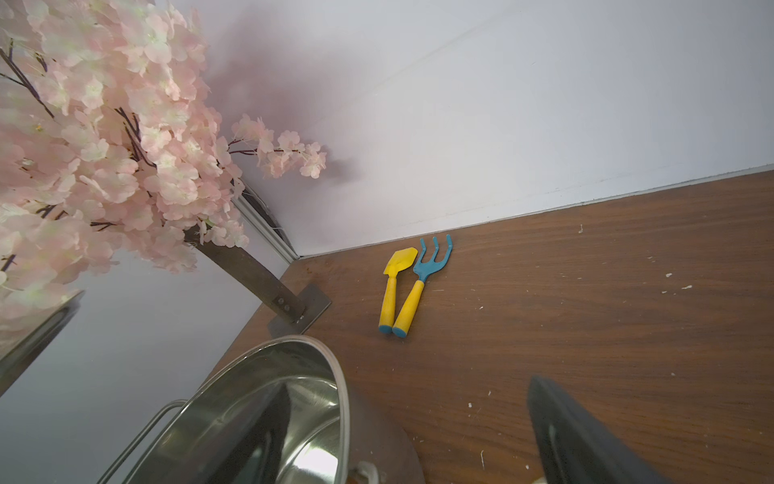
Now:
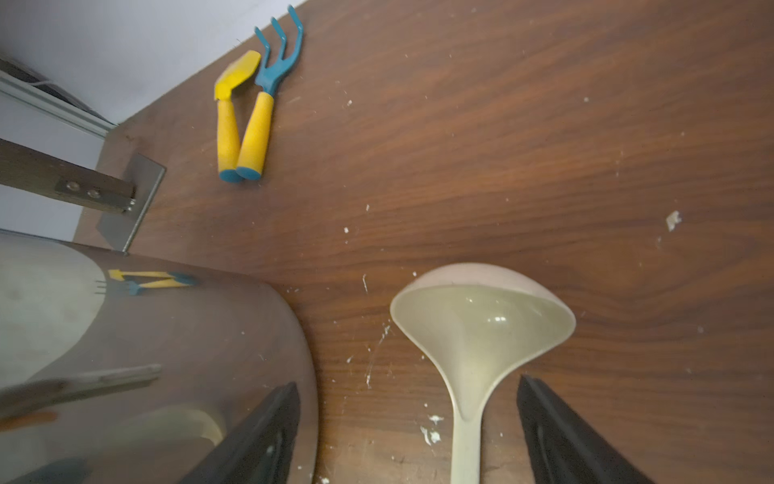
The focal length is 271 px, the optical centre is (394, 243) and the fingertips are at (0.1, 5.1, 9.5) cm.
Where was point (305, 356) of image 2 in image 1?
out of view
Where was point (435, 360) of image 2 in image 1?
out of view
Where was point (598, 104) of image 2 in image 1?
[683, 381]
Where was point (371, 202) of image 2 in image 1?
[493, 390]
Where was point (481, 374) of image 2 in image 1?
out of view
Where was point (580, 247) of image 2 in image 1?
out of view
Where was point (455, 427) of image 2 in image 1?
out of view
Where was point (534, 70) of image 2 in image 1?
[629, 337]
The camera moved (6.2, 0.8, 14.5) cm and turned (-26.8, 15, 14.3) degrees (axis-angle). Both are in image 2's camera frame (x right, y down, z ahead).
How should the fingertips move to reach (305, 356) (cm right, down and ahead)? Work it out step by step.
In image 1: out of view, so can't triangulate
Estimated depth: about 21.5 cm
Right of the camera: about -7.1 cm
Down from the camera: about 8.4 cm
From the fingertips = (right, down, depth) - fingertips = (-7.1, 8.4, 21.5) - (0.1, 5.1, 9.5) = (-7.2, 3.3, 12.0) cm
Would closing now pinch that exact spot? no
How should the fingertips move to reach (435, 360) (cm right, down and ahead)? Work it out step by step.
In image 1: out of view, so can't triangulate
Estimated depth: about 16.8 cm
Right of the camera: about 2.5 cm
Down from the camera: about 6.8 cm
From the fingertips = (right, down, depth) - fingertips = (2.5, 6.8, 16.8) - (0.1, 5.1, 9.5) = (2.4, 1.7, 7.3) cm
Would closing now pinch that exact spot? no
